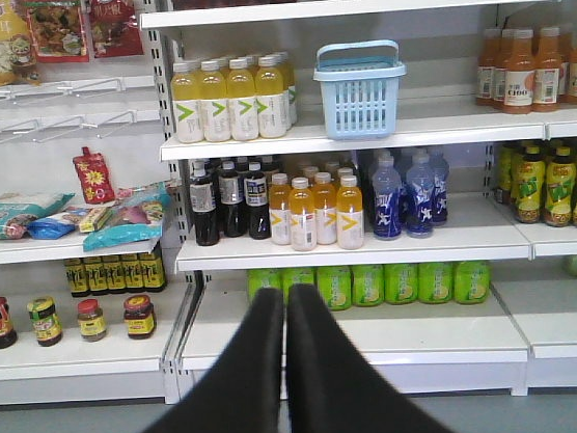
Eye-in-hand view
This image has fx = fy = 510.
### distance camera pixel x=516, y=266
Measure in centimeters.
165.4 centimeters.

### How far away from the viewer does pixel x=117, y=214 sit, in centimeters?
141.4 centimeters.

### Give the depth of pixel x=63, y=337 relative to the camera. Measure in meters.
1.465 meters.

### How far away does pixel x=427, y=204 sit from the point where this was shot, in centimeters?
130.8 centimeters.

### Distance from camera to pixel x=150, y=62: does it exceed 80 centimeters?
Yes.

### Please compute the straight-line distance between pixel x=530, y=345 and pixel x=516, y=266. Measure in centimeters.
39.4 centimeters.

